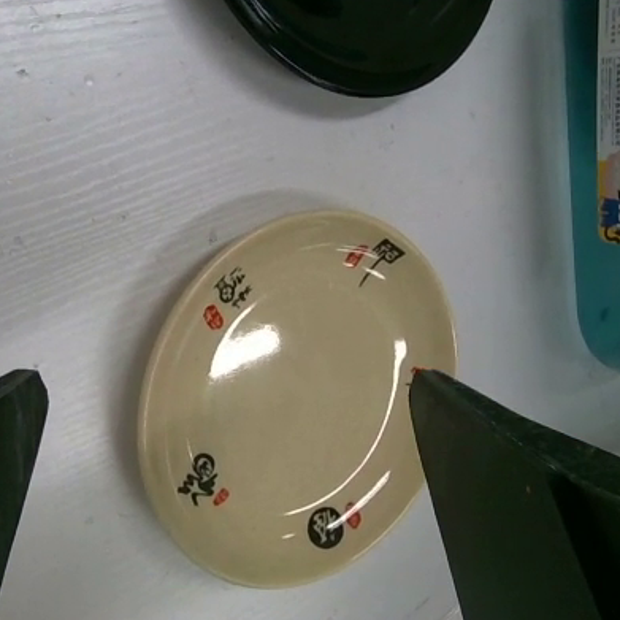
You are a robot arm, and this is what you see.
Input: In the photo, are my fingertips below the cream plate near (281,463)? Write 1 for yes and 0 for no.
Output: 0.
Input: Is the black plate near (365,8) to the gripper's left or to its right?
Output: Right.
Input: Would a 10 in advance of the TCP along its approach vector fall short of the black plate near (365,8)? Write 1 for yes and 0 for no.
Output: 0
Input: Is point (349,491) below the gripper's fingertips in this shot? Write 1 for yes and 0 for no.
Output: 1.
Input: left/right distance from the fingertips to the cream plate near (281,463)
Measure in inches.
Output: Right: 0.8 in.
